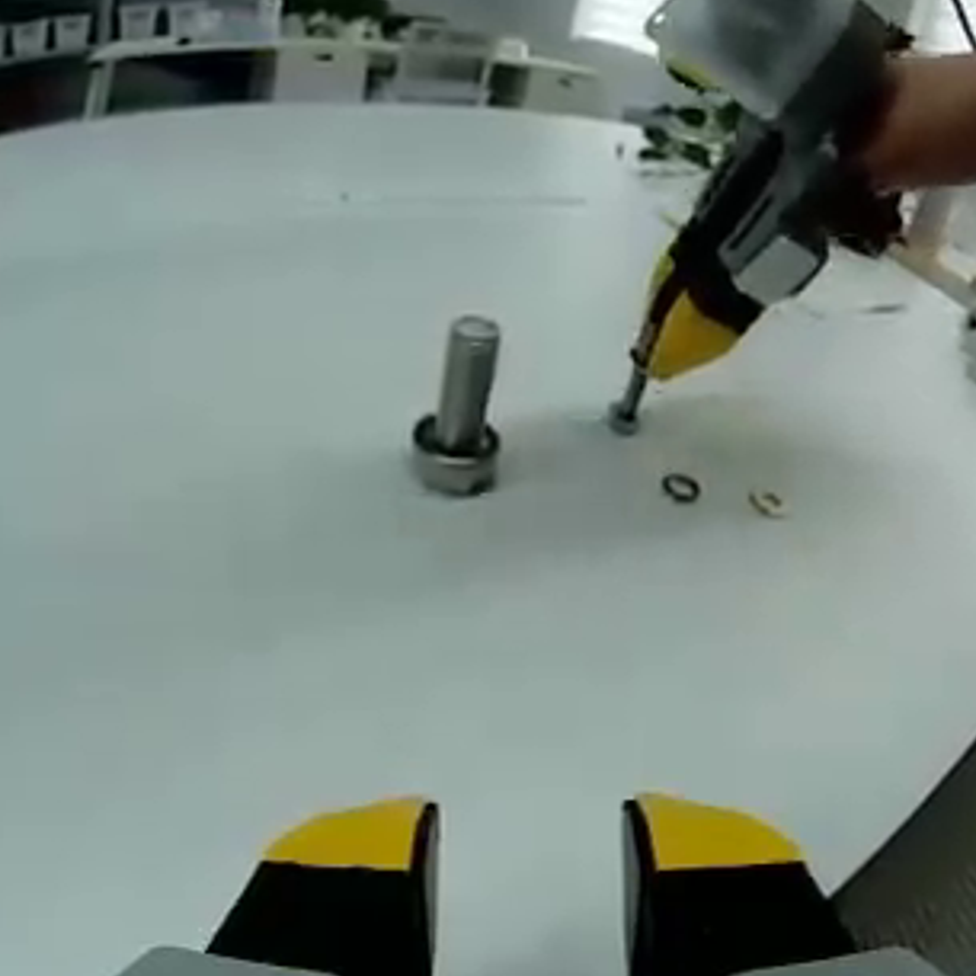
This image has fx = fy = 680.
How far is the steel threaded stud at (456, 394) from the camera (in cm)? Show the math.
Real span ≈ 6.9 cm
Endpoints: (454, 494), (459, 318)
Span in the image = √((459 - 454)² + (494 - 318)²) = 176 px
Depth = focal length × real span / span in the image = 680 × 6.9 / 176 = 26.7 cm
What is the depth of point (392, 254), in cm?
45.9
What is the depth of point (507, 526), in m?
0.26
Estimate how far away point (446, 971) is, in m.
0.14
